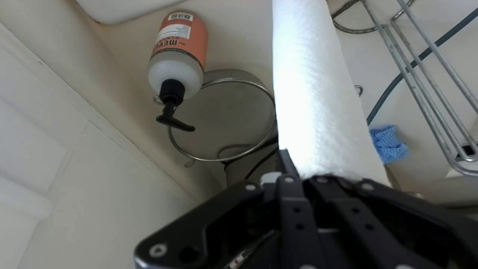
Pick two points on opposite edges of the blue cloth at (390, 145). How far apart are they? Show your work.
True size ≈ 7.3 cm
Edges: (381, 126), (397, 159)
Apparent size = √((397 - 381)² + (159 - 126)²) = 37 px
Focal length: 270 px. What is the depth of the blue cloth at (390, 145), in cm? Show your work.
Distance = focal length · true size / apparent size = 270 · 7.3 / 37 = 53.3 cm
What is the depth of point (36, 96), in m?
0.316
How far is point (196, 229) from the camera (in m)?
0.094
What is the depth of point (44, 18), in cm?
31.8
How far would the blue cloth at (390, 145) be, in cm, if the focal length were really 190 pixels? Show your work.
Distance = focal length · true size / apparent size = 190 · 7.3 / 37 = 37.5 cm
